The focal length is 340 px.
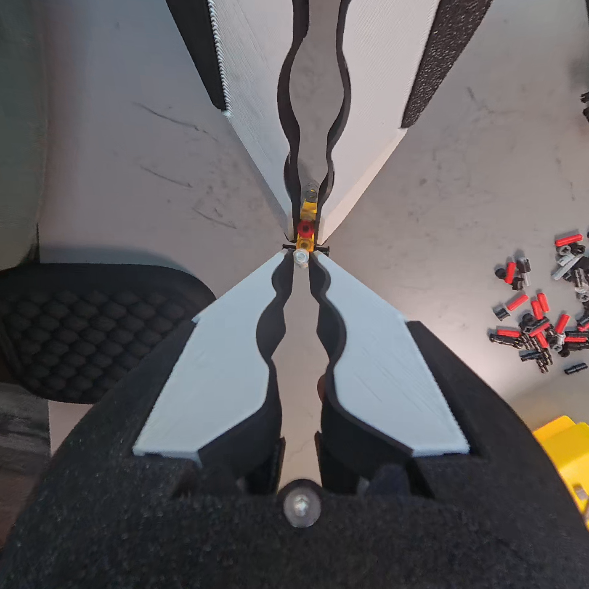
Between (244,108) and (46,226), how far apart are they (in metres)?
0.217

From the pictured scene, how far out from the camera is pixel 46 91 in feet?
0.661

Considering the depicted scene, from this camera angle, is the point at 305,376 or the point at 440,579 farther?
the point at 305,376

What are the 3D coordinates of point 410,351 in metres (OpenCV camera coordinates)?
(0.030, 0.014, 0.084)

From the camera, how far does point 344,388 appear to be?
75mm

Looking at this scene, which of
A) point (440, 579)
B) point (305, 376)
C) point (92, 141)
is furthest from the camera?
point (305, 376)

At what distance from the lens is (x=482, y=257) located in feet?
0.795

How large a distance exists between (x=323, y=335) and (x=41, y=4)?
25.0cm

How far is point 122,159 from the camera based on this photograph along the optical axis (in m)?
0.230

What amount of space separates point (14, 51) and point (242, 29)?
0.162 metres

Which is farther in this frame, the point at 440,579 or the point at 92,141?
the point at 92,141

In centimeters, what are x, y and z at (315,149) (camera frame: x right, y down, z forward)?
(1.5, -9.5, 21.9)

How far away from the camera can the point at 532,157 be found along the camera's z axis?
0.211 m

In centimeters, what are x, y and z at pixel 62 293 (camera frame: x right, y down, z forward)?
(-16.8, -0.1, 25.5)

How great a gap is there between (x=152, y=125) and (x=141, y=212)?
0.194 ft

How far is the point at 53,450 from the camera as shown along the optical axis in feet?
1.167

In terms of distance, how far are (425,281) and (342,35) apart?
192 millimetres

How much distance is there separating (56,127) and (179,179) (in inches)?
3.24

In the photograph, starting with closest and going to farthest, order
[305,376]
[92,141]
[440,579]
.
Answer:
[440,579] < [92,141] < [305,376]

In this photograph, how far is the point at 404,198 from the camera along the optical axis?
0.228 metres

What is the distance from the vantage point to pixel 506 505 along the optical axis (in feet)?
0.180

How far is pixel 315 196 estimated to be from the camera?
0.188m
